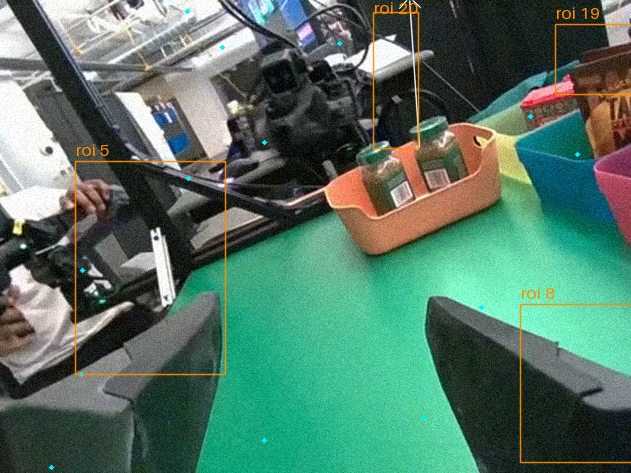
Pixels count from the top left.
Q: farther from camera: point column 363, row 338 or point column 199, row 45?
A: point column 199, row 45
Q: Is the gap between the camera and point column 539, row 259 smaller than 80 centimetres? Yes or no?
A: yes
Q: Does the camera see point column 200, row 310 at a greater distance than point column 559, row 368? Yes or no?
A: yes
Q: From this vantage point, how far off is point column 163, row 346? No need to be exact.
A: 8 centimetres
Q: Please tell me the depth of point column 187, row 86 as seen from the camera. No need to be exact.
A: 462 centimetres
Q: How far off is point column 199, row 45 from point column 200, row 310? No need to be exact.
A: 512 centimetres
